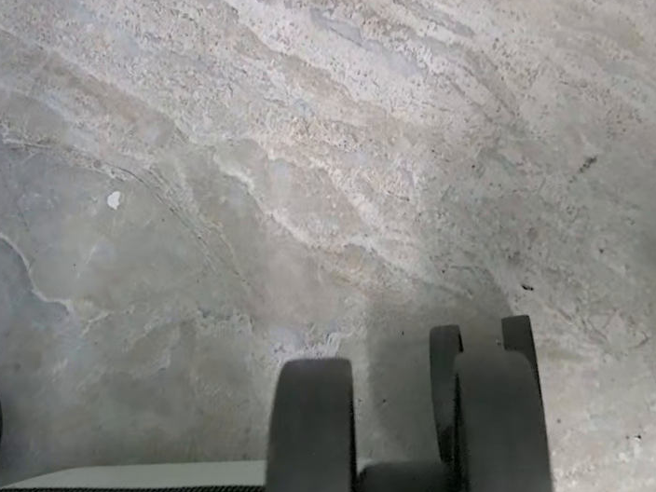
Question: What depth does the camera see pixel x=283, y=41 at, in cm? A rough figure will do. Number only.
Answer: 32

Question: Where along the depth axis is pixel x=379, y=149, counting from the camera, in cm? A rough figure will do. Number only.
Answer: 30

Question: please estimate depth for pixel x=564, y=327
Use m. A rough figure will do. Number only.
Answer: 0.27

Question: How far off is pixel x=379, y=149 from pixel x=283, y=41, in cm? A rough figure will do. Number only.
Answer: 7

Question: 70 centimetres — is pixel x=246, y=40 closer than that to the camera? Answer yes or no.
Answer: yes

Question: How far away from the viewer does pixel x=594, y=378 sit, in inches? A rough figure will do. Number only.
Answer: 10

